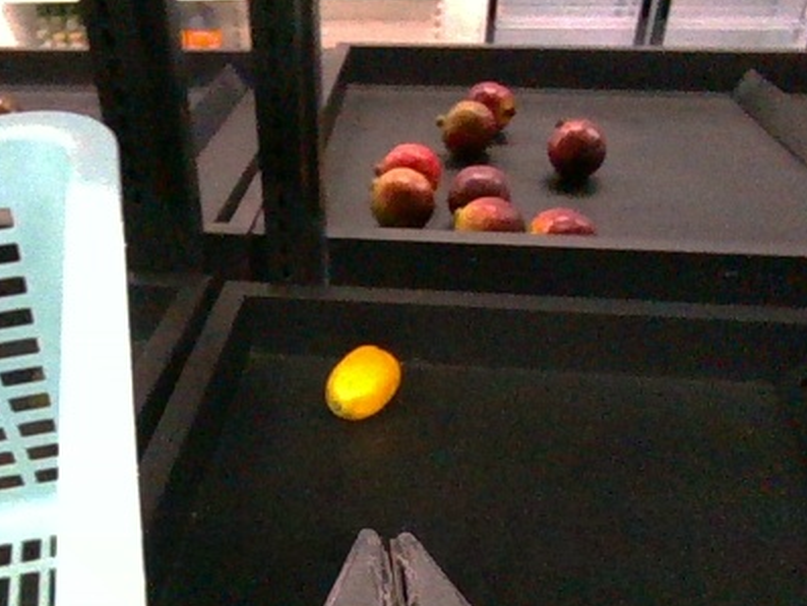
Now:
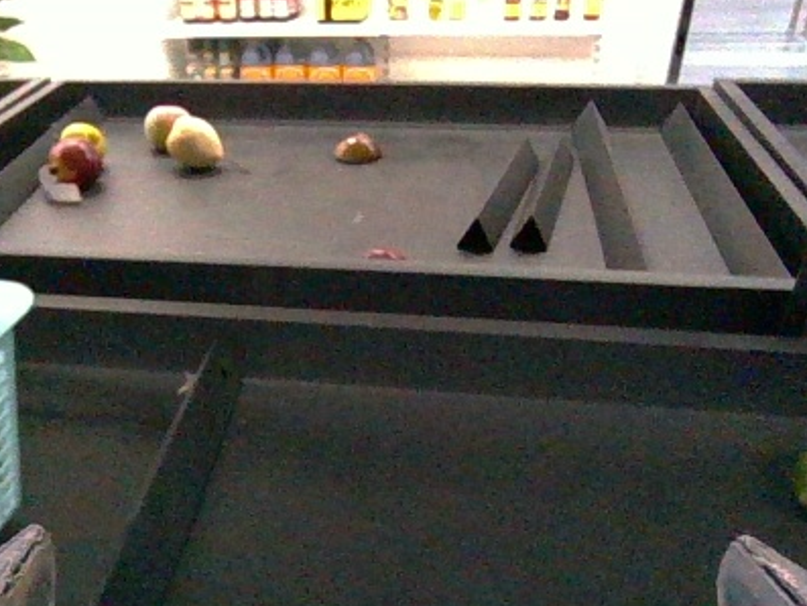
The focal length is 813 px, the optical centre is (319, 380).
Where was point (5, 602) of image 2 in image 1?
on the gripper
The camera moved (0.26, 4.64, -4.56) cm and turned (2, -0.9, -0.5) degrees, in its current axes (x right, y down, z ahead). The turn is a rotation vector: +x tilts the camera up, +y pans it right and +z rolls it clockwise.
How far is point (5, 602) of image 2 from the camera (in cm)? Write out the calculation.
Same point in image 1: it moves with the camera, so can't triangulate
Depth by eye ≈ 8.4 cm
